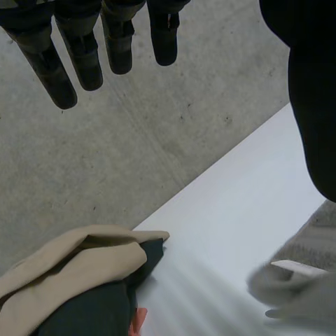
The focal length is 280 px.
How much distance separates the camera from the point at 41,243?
24.09 inches

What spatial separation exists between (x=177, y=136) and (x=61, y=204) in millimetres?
324

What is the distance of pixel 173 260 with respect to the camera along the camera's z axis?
16.97 inches

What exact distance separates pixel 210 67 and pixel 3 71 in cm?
48.6

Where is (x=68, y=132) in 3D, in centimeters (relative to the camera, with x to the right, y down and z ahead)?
(-22.4, -8.0, 62.2)

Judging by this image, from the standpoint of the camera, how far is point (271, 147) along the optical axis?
0.596m

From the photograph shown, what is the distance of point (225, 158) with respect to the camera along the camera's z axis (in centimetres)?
72.5

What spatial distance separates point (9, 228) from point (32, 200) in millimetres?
74

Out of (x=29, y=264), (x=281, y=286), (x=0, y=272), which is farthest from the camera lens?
(x=0, y=272)

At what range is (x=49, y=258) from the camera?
1.175ft

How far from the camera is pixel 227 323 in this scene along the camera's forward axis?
0.273 metres

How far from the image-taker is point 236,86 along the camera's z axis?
0.763m

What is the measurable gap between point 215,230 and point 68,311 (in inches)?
9.48

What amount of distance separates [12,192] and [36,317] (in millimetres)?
370

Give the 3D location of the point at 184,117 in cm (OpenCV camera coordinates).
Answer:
(4.3, -13.2, 71.5)

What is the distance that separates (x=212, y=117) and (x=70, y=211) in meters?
0.432

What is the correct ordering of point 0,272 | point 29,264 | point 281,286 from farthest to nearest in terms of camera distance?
point 0,272, point 29,264, point 281,286

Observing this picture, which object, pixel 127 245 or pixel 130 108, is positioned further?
pixel 130 108

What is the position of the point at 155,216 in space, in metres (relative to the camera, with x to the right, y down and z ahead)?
(-0.029, 0.116, 0.658)

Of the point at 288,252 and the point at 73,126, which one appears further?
the point at 73,126

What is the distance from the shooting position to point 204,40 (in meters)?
0.724

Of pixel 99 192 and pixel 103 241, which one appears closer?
pixel 103 241

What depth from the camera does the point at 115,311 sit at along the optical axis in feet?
0.959
